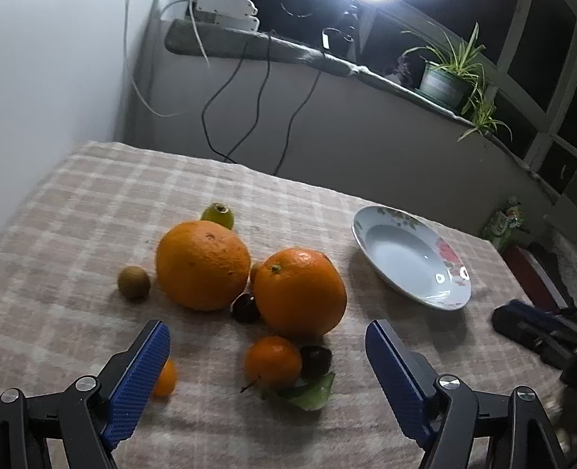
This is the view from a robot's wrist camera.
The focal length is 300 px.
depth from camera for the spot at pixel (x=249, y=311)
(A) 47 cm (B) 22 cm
B
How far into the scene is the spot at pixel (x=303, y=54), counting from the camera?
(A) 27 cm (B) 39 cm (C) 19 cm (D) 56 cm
D
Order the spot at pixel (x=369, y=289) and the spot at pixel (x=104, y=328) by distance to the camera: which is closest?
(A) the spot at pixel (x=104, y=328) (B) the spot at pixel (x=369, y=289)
A
